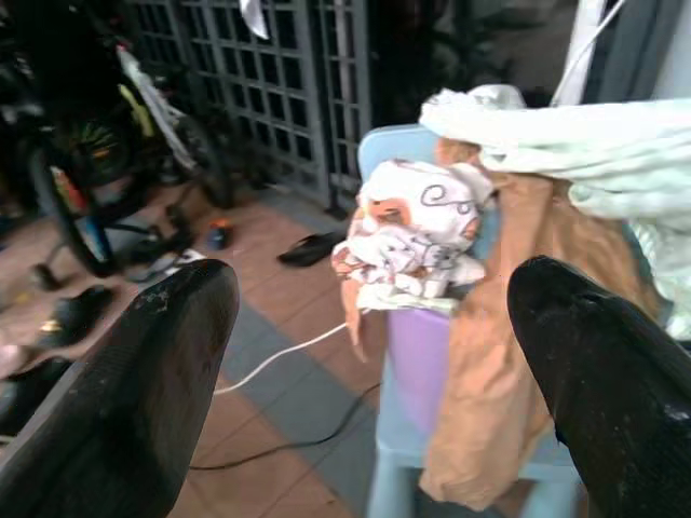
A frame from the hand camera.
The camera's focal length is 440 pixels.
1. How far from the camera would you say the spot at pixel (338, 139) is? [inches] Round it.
49 inches
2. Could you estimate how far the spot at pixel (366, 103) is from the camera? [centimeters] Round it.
110 centimeters
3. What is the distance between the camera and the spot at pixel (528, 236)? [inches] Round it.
15 inches
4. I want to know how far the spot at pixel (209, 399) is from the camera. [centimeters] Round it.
9 centimeters
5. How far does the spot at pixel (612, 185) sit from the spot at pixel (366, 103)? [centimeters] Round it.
81 centimeters
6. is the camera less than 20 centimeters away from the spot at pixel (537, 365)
yes
